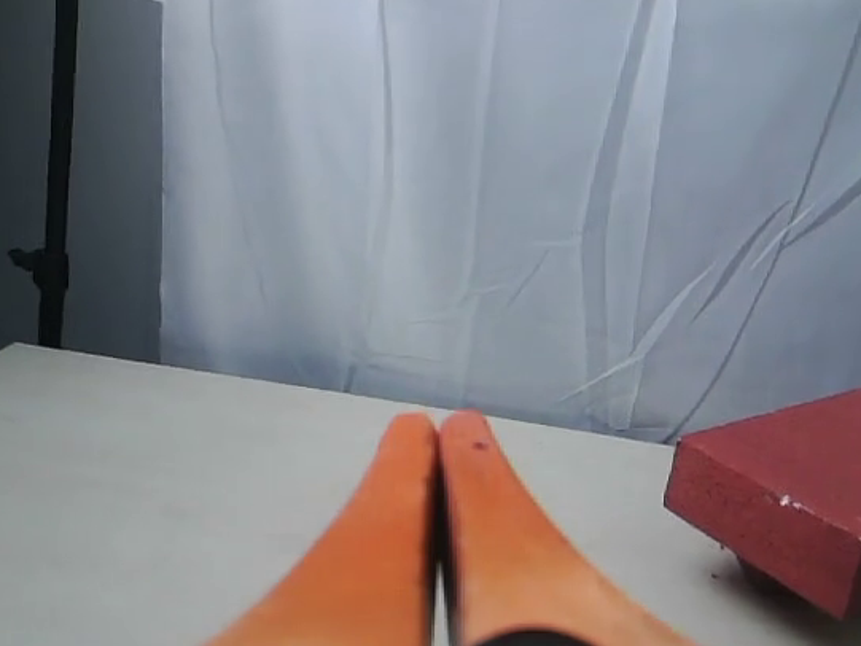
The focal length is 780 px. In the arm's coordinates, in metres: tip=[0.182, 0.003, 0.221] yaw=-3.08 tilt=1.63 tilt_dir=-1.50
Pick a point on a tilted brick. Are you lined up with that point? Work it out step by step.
Tilted brick: at (829, 495)
Spot straight below the gripper: below the picture
Gap right in the picture ≈ 0.264 m
Gap up in the picture ≈ 0.295 m
Picture right, in the arm's axes = (cos(yaw), sin(yaw)) = (cos(-3.08), sin(-3.08)) = (-0.998, -0.062)
Picture up, in the arm's axes = (-sin(yaw), cos(yaw)) = (0.062, -0.998)
Move = gap right · picture right + gap up · picture up = 0.264 · (-0.998, -0.062) + 0.295 · (0.062, -0.998) = (-0.245, -0.311) m
Target = tip + move = (0.182, 0.003) + (-0.245, -0.311) = (-0.063, -0.308) m
Length of the move = √((-0.245)² + (-0.311)²) = 0.396 m
Lined up (within 0.02 m)? 0.396 ≥ 0.02, so no
